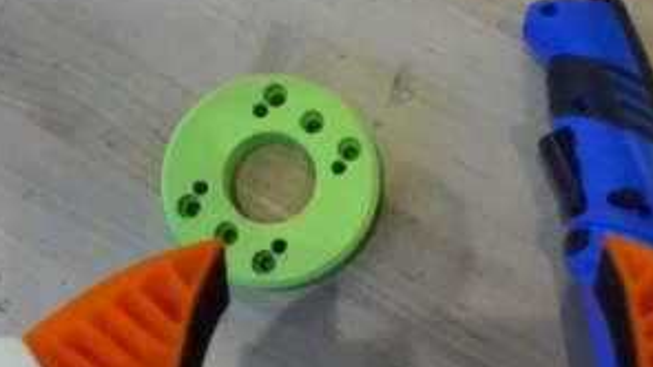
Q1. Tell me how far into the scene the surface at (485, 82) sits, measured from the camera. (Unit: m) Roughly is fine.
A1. 0.35

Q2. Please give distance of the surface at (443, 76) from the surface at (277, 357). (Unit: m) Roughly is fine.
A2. 0.14

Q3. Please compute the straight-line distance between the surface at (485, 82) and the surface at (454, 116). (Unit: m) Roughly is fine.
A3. 0.02

